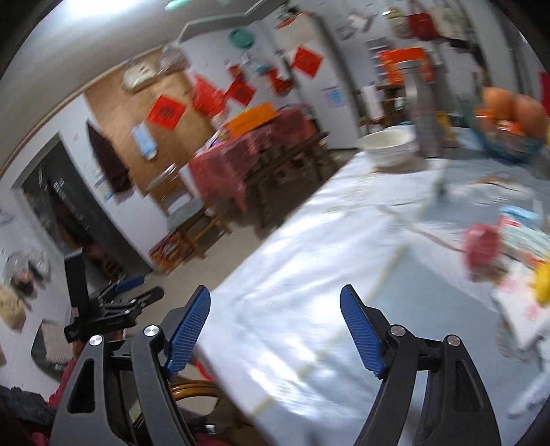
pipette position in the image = no pipette in view
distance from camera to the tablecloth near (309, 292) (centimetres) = 23.3
